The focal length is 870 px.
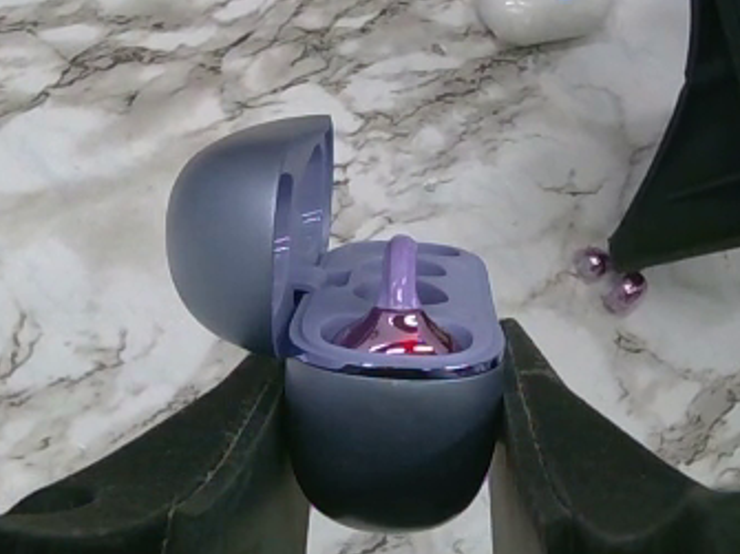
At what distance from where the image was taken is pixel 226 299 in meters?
0.12

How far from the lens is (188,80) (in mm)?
343

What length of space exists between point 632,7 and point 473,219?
0.16 meters

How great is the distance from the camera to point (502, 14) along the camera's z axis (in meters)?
0.37

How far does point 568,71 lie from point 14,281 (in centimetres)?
25.0

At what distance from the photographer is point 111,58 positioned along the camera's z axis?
1.111 feet

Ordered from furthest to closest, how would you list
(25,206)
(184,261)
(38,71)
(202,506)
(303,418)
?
(38,71) > (25,206) > (184,261) > (303,418) > (202,506)

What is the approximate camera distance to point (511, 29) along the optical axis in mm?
376

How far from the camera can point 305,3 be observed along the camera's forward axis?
0.37m

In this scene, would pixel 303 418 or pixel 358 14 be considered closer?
pixel 303 418

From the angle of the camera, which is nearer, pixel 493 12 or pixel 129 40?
pixel 129 40

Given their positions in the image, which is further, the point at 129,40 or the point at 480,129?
the point at 480,129

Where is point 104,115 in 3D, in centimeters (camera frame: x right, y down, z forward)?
(-9.9, -6.0, 32.9)

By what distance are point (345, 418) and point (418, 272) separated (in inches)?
1.70

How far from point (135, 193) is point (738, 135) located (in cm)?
21.6

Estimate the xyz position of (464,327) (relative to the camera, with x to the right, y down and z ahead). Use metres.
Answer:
(0.014, 0.007, 0.123)

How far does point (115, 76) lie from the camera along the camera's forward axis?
336mm

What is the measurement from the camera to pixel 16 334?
29.2 cm

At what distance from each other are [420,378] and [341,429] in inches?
0.79

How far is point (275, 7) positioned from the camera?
36.6 cm

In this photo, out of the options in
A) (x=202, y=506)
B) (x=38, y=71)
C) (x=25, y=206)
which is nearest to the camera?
(x=202, y=506)

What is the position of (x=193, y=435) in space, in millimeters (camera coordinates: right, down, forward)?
(-19, 17, 96)

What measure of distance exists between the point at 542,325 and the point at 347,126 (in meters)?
0.11
